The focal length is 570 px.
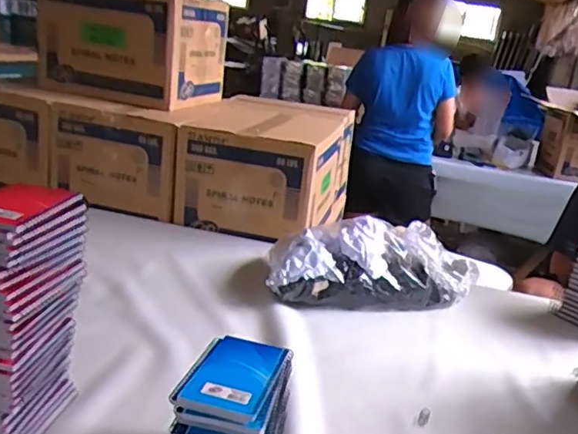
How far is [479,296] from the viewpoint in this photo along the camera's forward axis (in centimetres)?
121.5

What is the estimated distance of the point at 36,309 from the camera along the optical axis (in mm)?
626

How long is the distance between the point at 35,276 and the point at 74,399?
0.782 feet

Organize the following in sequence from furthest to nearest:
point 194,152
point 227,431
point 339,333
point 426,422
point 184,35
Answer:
1. point 184,35
2. point 194,152
3. point 339,333
4. point 426,422
5. point 227,431

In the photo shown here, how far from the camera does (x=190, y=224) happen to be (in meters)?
1.482

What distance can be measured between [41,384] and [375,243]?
0.692 m

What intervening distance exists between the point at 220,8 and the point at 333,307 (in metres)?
1.133

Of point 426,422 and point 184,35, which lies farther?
point 184,35

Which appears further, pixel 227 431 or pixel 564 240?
pixel 564 240

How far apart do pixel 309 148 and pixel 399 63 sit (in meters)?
1.288

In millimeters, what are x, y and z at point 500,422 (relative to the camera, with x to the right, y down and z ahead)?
(306, 297, 816)

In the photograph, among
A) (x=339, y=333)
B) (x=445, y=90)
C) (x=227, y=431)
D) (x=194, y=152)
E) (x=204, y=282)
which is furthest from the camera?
(x=445, y=90)

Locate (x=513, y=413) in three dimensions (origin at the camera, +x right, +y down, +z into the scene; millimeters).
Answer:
(334, 292, 838)

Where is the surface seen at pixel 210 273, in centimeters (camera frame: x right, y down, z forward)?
(-16.3, 11.7, 119.1)

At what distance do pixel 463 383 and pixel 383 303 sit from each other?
9.46 inches

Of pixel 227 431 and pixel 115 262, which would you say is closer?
pixel 227 431

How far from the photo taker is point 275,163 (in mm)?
1369

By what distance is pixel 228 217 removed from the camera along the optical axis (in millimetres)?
1465

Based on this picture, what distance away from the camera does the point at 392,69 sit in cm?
248.0

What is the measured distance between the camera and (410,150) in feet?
8.560

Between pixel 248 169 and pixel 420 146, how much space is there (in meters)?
1.344

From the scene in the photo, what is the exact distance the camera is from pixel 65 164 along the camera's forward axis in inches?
61.05

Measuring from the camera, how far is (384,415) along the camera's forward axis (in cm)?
80.5
